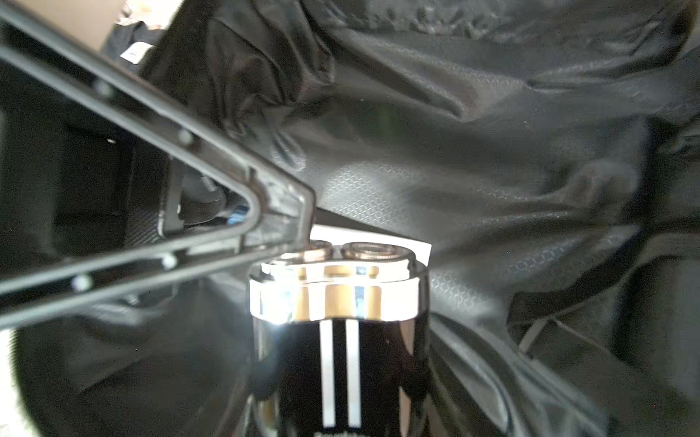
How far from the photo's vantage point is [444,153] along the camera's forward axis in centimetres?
19.6

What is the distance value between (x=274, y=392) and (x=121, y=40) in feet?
1.835

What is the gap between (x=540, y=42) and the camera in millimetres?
159

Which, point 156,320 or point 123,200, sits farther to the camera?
point 156,320

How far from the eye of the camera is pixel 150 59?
17.7 centimetres

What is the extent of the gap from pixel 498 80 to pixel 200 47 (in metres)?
0.239

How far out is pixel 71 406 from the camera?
14.0cm

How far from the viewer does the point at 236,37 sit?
0.682ft

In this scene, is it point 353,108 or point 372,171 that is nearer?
point 372,171

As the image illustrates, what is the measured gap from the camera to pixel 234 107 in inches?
9.10

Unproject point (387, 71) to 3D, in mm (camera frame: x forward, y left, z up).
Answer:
(217, -49, 119)

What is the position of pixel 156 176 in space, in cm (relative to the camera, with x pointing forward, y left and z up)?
(9.7, 6.9, 1.4)

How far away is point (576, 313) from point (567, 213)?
0.186ft

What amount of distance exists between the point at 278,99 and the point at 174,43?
0.089 metres

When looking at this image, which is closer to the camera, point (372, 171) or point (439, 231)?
point (439, 231)

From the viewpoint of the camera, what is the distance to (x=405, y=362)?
2.36 inches

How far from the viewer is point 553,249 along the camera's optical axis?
151 millimetres
